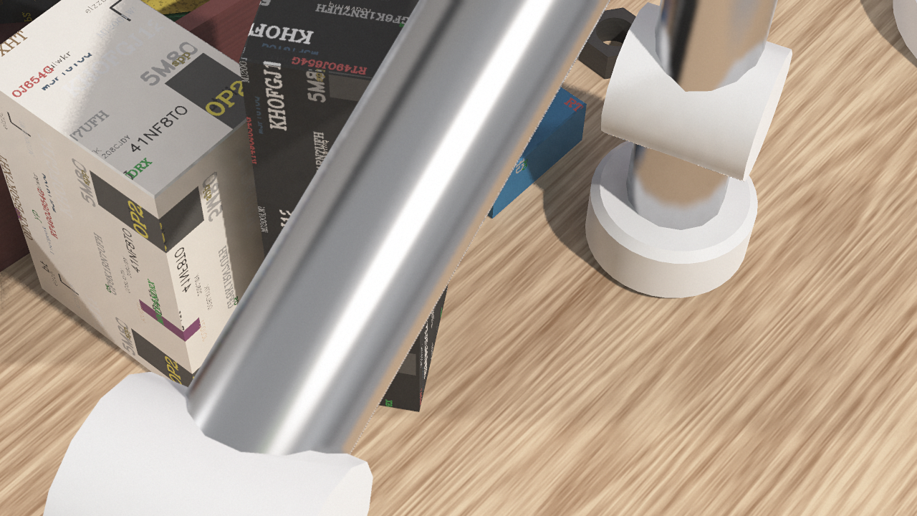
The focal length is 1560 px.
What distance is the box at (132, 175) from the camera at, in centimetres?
The depth is 57.3cm.
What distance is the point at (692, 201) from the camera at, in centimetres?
The depth is 69.2cm.
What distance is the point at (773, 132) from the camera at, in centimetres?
The depth is 79.0cm.
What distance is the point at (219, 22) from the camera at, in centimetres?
The depth is 73.1cm.
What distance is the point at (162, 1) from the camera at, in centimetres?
The depth is 80.7cm.
